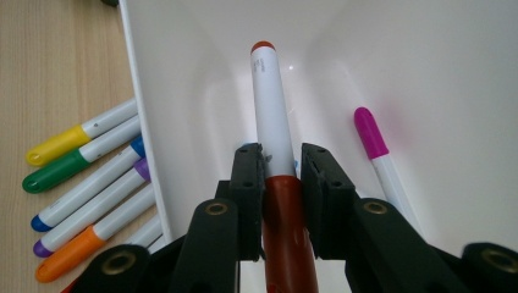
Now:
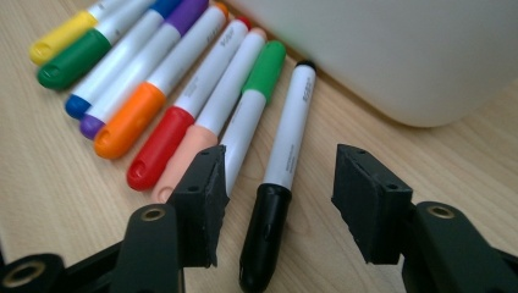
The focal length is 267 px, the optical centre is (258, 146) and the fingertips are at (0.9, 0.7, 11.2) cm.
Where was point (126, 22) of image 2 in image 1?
[108, 147]
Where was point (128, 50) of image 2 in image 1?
[93, 186]
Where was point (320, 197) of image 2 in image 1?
out of view
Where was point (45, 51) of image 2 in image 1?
[36, 159]
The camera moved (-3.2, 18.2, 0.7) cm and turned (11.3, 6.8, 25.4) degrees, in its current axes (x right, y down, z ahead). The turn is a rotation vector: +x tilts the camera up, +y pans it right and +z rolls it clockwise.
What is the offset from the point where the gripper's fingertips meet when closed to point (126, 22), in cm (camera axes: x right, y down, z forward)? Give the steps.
Same point in image 1: (108, 147)
Lens distortion: small
With the camera's turn undone = (108, 147) rotated by (-11.3, -6.8, -25.4) degrees = (85, 282)
Shift in y = 282 - 22 = 260 px
Pixels from centre = 282 - 146 = 136 px
Depth = (focal length × move down - pixels from centre × move ahead) / shift = (267 × 18.2 - 136 × 0.7) / 260 = (4859.4 - 95.2) / 260 = 4764.2 / 260 = 18.3 cm
Right of the camera ≈ -9.2 cm
Down from the camera ≈ -8.6 cm
Offset = (right, down, depth) - fingertips = (-9.2, -8.6, 18.3) - (0.9, 0.7, 11.2) = (-10.1, -9.3, 7.1) cm
Would the fingertips close on that exact spot? no
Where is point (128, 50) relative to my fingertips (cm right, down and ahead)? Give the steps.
Same point in image 1: (93, 186)
Lens distortion: small
With the camera's turn undone = (93, 186) rotated by (-11.3, -6.8, -25.4) degrees = (83, 335)
Shift in y = 335 - 50 = 285 px
Pixels from centre = 335 - 146 = 189 px
Depth = (focal length × move down - pixels from centre × move ahead) / shift = (267 × 18.2 - 189 × 0.7) / 285 = (4859.4 - 132.3) / 285 = 4727.1 / 285 = 16.6 cm
Right of the camera = (x - centre x) × depth / focal length = (128 - 258) × 16.6 / 267 = -8.1 cm
Down from the camera = (y - centre y) × depth / focal length = (50 - 146) × 16.6 / 267 = -6.0 cm
Offset = (right, down, depth) - fingertips = (-8.1, -6.0, 16.6) - (0.9, 0.7, 11.2) = (-9.0, -6.7, 5.4) cm
Would the fingertips close on that exact spot? no
